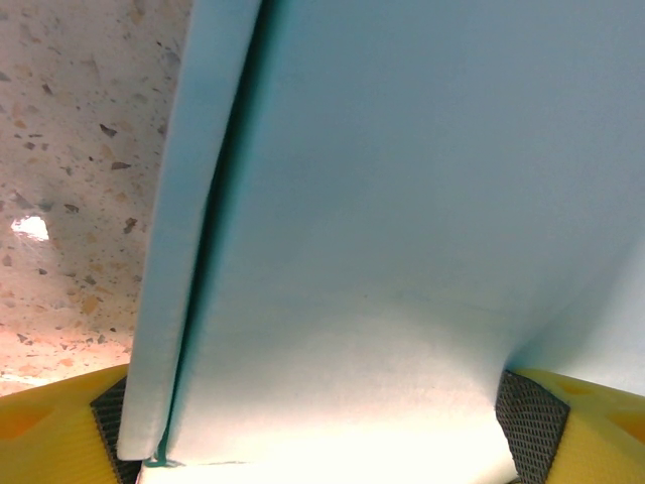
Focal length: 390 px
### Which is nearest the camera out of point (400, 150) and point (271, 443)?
point (400, 150)

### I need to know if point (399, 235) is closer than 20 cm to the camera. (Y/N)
Y

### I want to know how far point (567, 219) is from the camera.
roughly 7.3 cm

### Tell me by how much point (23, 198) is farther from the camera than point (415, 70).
roughly 2.6 cm

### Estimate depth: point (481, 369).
roughly 8.7 cm

